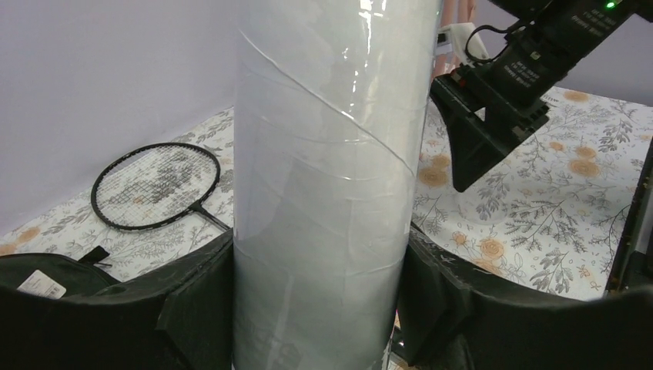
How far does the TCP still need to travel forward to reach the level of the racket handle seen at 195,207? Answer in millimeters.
218 mm
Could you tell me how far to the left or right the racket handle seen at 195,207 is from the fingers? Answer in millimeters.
left: 199 mm
